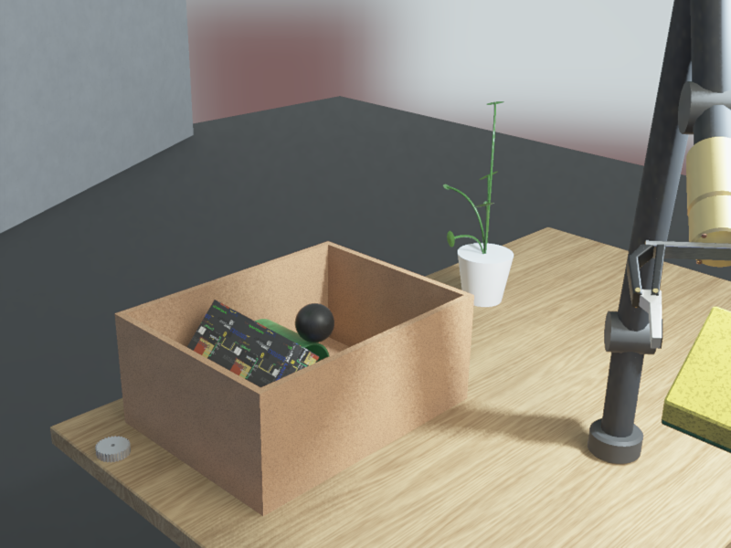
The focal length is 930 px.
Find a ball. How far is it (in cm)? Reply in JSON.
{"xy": [314, 322], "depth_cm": 129.5}
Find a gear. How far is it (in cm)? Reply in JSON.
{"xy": [112, 449], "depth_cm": 122.6}
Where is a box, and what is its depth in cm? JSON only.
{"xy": [248, 346], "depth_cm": 124.6}
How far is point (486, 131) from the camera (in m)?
6.578
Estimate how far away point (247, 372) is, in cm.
123.0
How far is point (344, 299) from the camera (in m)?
1.509
